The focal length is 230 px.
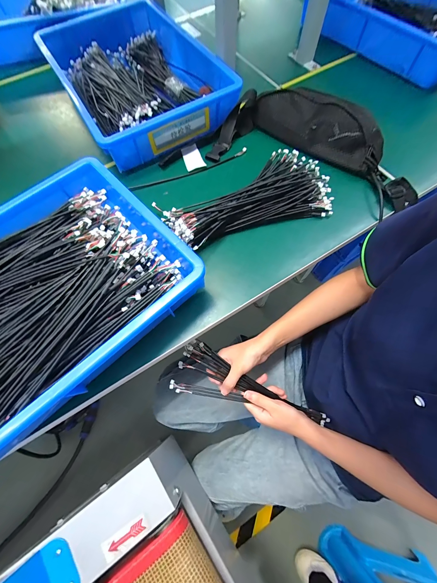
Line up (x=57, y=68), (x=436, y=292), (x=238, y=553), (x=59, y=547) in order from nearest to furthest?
(x=436, y=292)
(x=59, y=547)
(x=57, y=68)
(x=238, y=553)

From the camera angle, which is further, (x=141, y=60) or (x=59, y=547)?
(x=141, y=60)

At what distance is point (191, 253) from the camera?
304 millimetres

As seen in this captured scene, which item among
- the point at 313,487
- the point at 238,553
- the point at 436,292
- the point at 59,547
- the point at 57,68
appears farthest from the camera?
the point at 238,553

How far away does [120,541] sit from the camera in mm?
351

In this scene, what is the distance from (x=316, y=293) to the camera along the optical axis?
1.365 feet

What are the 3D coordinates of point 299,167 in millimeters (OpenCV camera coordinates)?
(147, -225, 427)

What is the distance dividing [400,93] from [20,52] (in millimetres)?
993

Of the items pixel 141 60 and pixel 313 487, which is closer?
pixel 313 487

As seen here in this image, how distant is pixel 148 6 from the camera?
1.975 feet

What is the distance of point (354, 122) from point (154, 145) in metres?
0.37

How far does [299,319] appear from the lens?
412 millimetres

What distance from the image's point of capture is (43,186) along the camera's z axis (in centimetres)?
35.7

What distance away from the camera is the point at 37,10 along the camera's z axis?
1.926ft

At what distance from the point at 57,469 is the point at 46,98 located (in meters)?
1.19

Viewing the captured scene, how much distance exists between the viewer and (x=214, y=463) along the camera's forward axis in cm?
52.7

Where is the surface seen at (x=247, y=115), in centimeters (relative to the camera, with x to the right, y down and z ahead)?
(5.9, -35.7, 47.6)

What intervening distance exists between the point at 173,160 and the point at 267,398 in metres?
0.49

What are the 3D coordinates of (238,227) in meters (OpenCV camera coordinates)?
(0.034, -0.109, 0.401)

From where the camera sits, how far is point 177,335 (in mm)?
352

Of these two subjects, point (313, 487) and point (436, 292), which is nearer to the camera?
point (436, 292)

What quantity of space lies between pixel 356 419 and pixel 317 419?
70 millimetres

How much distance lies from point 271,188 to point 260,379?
0.34 meters
